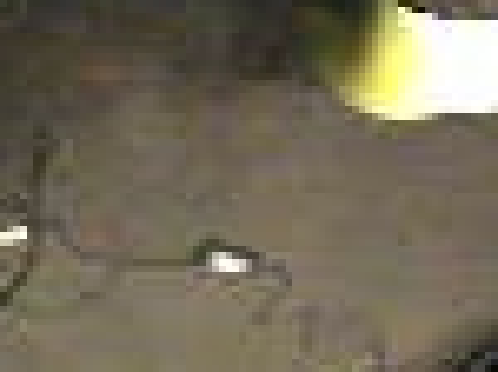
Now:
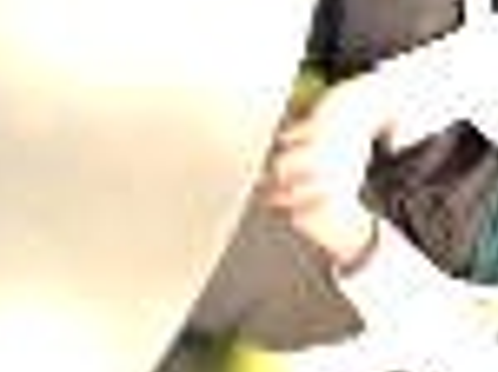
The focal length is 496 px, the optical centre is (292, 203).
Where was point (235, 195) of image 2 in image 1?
out of view
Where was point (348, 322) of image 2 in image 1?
out of view
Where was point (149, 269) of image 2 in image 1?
out of view
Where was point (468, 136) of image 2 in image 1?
out of view
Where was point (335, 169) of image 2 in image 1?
out of view
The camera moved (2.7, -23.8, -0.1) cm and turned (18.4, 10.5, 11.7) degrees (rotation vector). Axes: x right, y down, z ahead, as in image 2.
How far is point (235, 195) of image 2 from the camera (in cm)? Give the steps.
In image 1: out of view, so can't triangulate
Depth by eye ≈ 25.9 cm
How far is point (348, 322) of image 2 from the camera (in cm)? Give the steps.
In image 1: out of view, so can't triangulate
Depth by eye ≈ 55.0 cm
